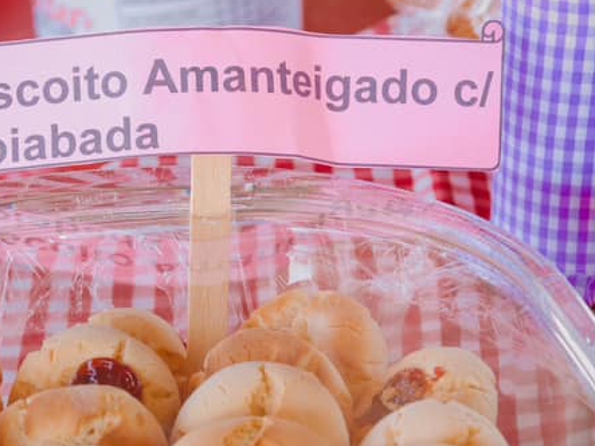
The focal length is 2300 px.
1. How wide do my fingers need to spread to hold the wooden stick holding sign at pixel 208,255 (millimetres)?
Looks like 10 millimetres.
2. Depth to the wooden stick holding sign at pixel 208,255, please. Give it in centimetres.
I'd say 59.7 centimetres.
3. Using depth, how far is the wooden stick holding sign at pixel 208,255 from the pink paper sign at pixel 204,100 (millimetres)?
It's about 47 millimetres.
